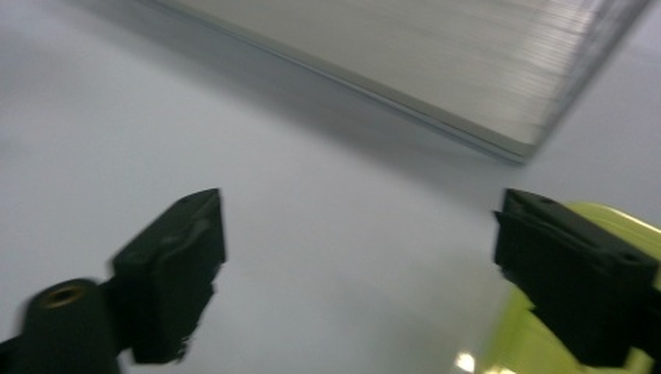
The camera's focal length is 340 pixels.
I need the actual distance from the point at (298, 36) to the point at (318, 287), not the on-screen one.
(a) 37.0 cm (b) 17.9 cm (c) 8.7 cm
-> b
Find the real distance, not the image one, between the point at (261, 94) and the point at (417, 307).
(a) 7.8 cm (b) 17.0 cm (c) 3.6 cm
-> b
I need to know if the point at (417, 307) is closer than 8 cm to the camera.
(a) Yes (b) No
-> b
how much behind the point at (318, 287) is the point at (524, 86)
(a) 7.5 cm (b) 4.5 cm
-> b
